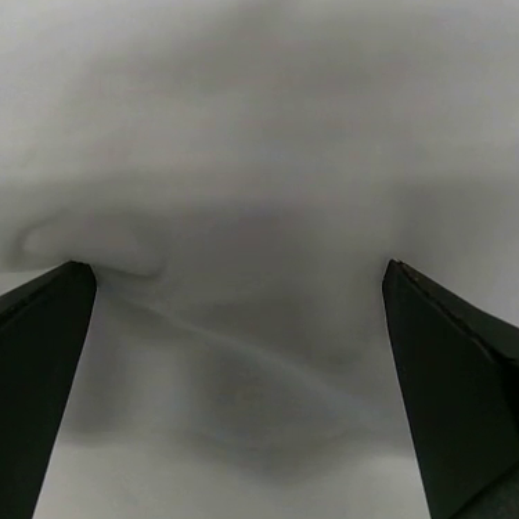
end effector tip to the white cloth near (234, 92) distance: 0.049 meters
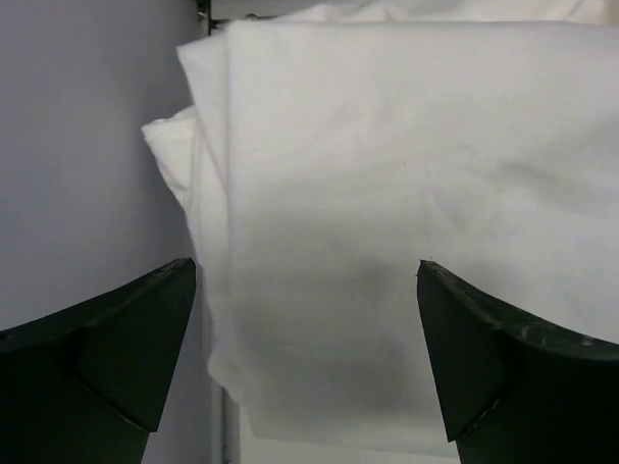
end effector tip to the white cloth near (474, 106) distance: 0.116 meters
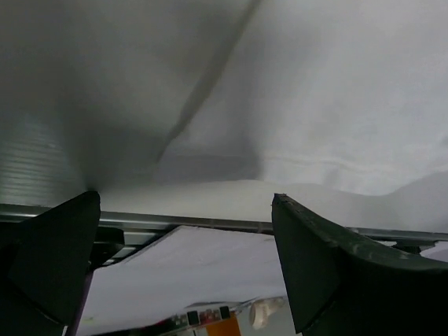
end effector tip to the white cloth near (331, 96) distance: 0.078 meters
